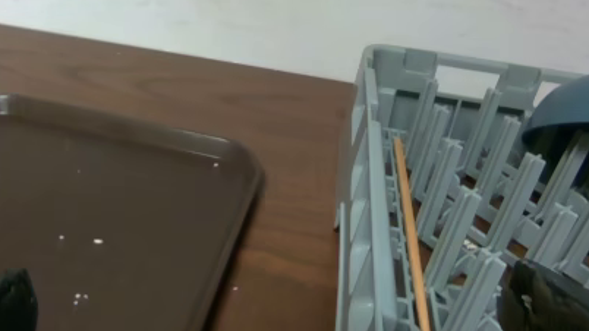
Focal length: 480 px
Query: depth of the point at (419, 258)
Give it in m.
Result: Around 0.330 m.
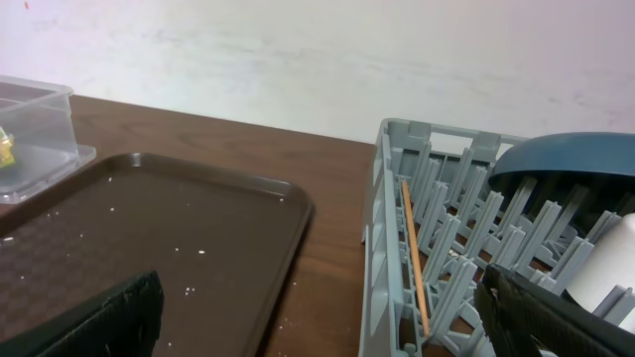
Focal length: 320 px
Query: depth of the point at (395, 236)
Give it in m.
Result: Around 0.229 m.
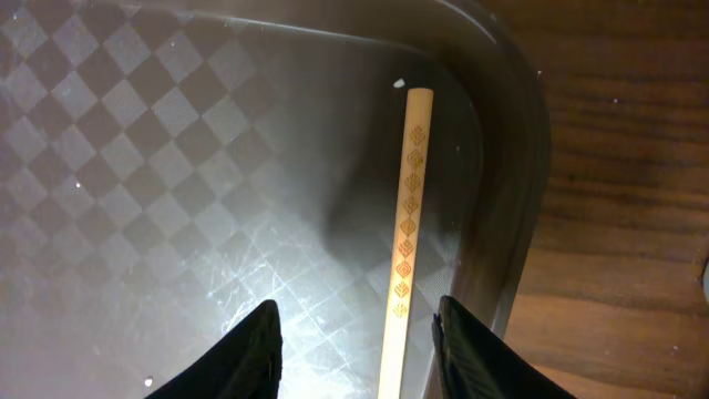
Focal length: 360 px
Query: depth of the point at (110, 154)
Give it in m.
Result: Around 0.126 m.
